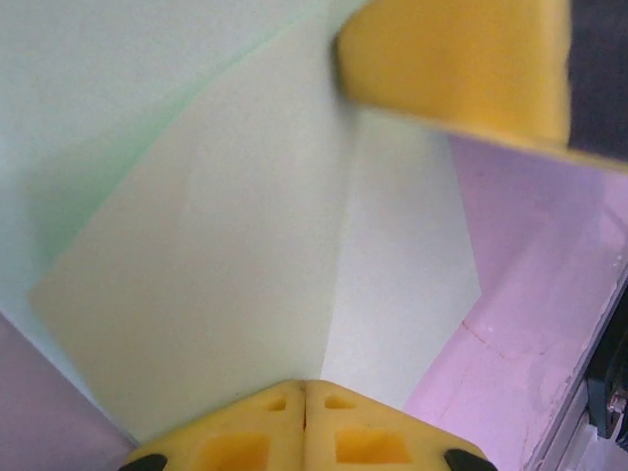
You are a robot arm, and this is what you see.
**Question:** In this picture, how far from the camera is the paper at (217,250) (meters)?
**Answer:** 0.075 m.

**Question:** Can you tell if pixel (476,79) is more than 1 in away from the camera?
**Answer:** Yes.

